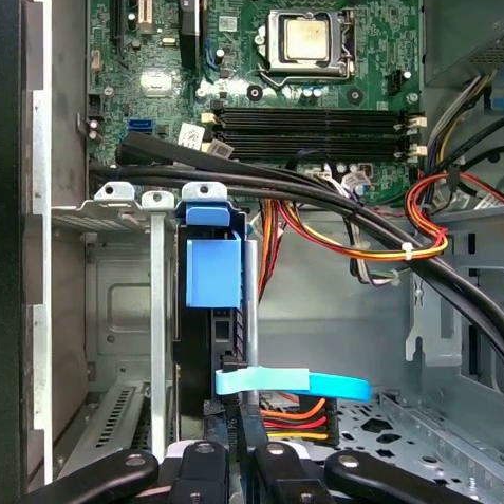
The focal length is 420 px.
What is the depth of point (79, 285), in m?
0.29
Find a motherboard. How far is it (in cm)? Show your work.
Location: (262, 80)
Opposite edges: (89, 99), (418, 99)
Size in pixels = 418 - 89 = 329 px
True size ≈ 24.0 cm
Depth = focal length × true size / size in pixels = 420 × 24.0 / 329 = 30.6 cm
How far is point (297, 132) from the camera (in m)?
0.30
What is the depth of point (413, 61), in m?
0.31
